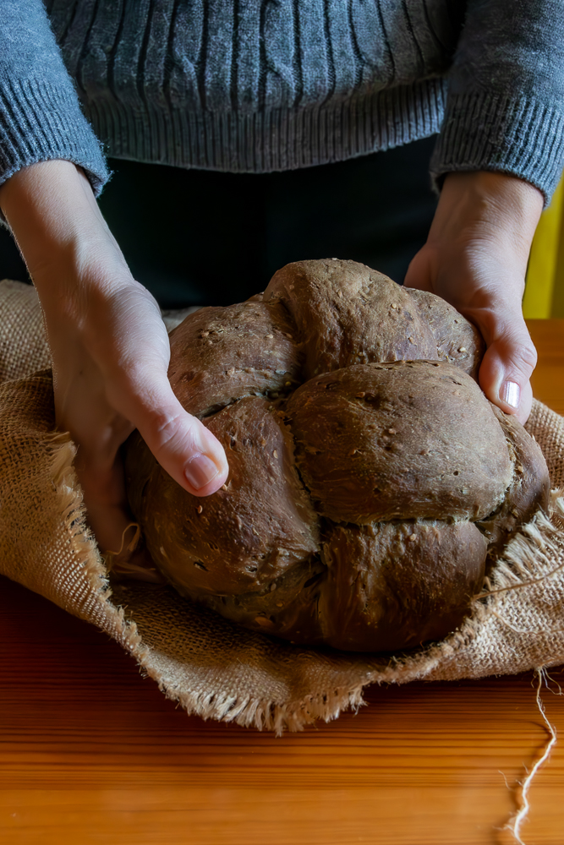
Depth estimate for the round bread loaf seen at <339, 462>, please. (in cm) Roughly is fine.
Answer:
53 cm
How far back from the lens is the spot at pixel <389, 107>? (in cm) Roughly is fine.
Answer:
77 cm
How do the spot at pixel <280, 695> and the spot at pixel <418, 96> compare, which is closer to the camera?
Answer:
the spot at pixel <280, 695>
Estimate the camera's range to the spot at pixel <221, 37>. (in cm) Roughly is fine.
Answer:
69 cm
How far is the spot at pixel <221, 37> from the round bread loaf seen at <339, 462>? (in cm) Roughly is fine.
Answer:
33 cm
